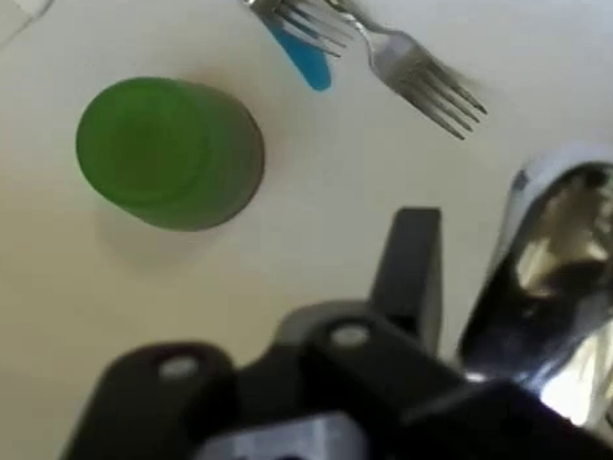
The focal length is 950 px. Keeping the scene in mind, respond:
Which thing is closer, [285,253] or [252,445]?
[252,445]

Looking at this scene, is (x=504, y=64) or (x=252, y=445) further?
(x=504, y=64)

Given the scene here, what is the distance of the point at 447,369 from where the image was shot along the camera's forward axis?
0.11m

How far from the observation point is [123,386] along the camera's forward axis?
0.369 feet

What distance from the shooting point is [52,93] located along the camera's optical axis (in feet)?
1.79

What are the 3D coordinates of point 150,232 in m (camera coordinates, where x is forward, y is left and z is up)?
(0.541, 0.080, 0.000)

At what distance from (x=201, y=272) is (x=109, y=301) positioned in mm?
49

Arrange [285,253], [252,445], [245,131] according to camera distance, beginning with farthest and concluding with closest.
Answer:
[285,253], [245,131], [252,445]

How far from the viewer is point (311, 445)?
0.389 feet

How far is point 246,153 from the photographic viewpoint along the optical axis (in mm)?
499

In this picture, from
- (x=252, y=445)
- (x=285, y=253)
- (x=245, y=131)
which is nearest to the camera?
(x=252, y=445)

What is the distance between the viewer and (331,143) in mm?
529

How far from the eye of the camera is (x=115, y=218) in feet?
1.78

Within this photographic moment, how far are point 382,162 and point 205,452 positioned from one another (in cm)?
42.8

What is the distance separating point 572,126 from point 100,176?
24.5cm

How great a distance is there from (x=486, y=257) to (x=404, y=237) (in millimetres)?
385

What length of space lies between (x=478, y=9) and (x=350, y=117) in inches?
3.67

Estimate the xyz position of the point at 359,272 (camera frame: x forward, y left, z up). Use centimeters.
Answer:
(52.9, -3.0, -2.3)

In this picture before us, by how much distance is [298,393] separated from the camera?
0.384 ft

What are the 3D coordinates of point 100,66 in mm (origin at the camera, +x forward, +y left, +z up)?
(542, 108, 89)

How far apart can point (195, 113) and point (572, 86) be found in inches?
8.27

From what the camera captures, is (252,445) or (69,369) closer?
(252,445)

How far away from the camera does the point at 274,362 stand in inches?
4.88
